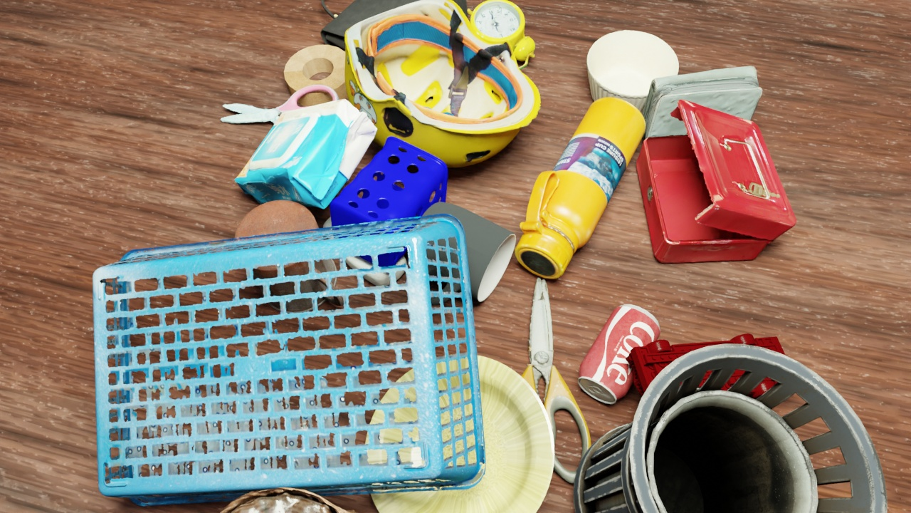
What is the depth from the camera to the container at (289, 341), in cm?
59.7
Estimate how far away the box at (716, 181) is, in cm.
75.7
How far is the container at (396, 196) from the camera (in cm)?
72.9
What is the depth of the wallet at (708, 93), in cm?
80.6
